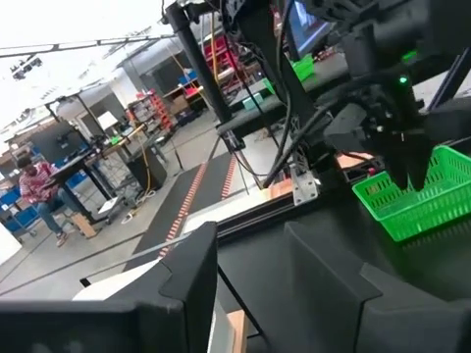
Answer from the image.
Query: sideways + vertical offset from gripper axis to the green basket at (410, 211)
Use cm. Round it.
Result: It's 24 cm right and 13 cm down in the gripper's frame.
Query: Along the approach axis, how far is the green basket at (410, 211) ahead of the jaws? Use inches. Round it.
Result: Roughly 11 in.
